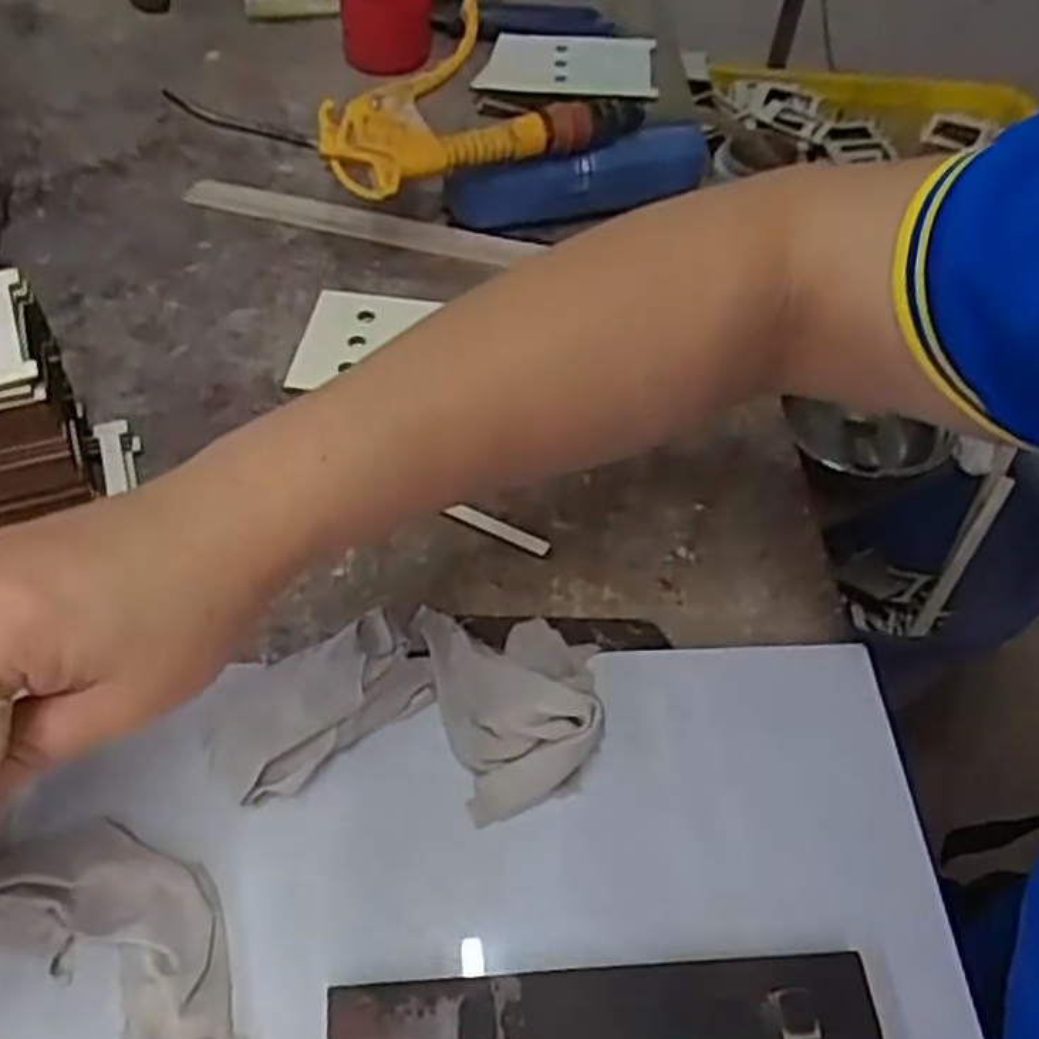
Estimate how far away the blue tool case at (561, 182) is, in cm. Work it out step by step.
Edge pixels: (448, 216), (709, 149)
Physical span ~ 16.2 cm
Span in the image = sqrt((709 - 448)**2 + (216 - 149)**2) = 269 px
Focal length ~ 980 px
Depth = focal length * physical span / span in the image = 980 * 16.2 / 269 = 59.0 cm
